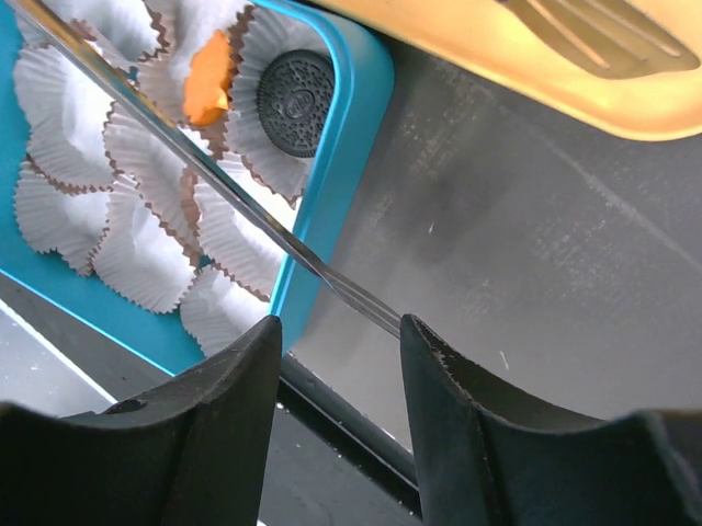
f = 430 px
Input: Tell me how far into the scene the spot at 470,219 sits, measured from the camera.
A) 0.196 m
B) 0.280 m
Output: A) 0.196 m
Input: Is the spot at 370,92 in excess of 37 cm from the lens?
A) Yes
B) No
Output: B) No
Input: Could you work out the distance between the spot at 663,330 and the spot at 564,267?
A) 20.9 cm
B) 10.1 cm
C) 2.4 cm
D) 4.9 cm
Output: D) 4.9 cm
